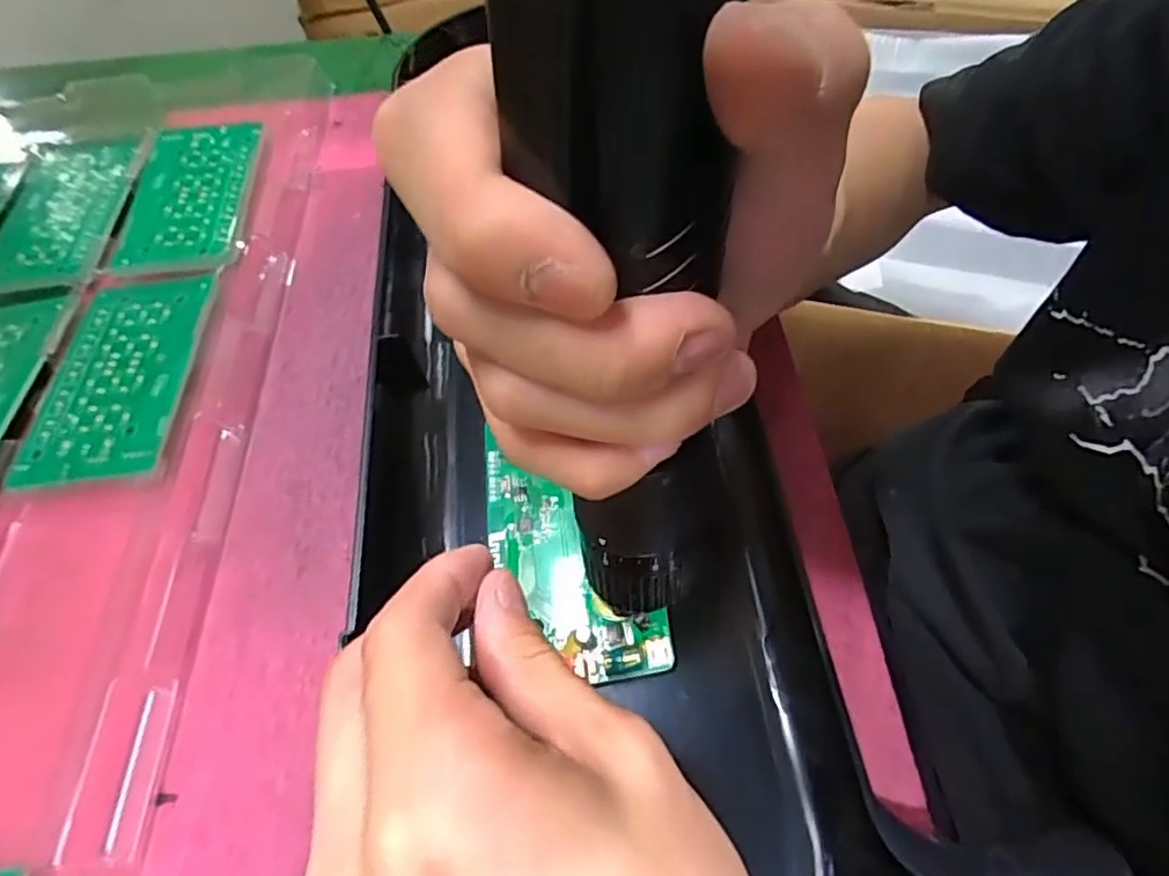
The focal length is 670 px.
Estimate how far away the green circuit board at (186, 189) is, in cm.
36.7
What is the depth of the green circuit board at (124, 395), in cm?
29.6
